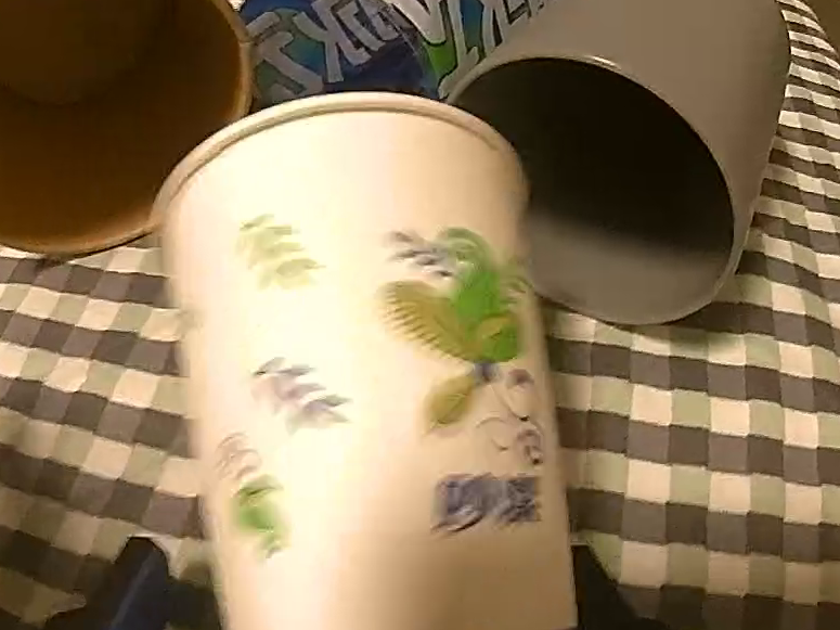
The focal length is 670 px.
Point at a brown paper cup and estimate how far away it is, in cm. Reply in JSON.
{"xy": [87, 55], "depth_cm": 20.2}
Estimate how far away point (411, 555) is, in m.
0.080
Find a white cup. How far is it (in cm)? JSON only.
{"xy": [363, 355], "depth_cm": 8.5}
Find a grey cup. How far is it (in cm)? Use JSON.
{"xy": [634, 100], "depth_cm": 17.6}
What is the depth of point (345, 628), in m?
0.079
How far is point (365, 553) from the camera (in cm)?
8.0
